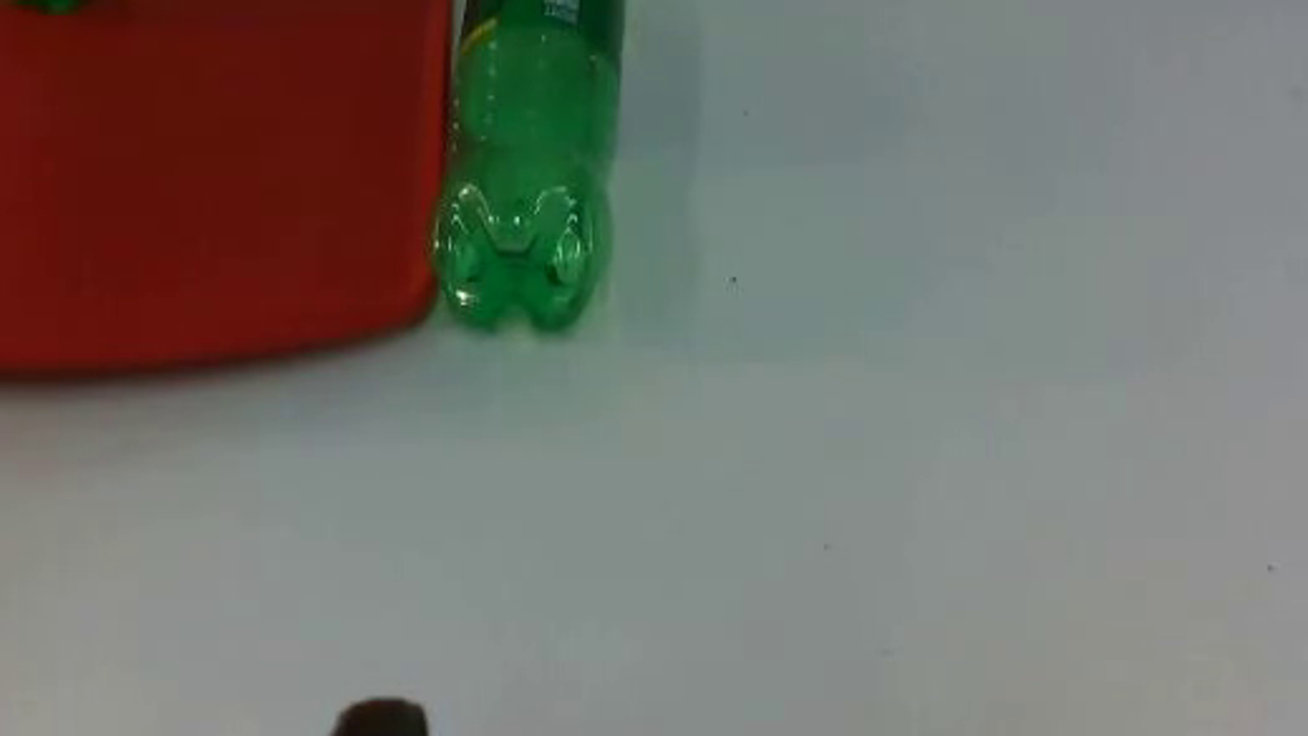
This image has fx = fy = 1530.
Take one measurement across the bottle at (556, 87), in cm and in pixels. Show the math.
Real size ≈ 5.7 cm
Edges: (456, 81), (619, 91)
Size in pixels = sqrt((619 - 456)^2 + (91 - 81)^2) = 163 px
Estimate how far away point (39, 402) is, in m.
0.509
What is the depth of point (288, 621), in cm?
44.9
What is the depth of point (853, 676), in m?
0.428
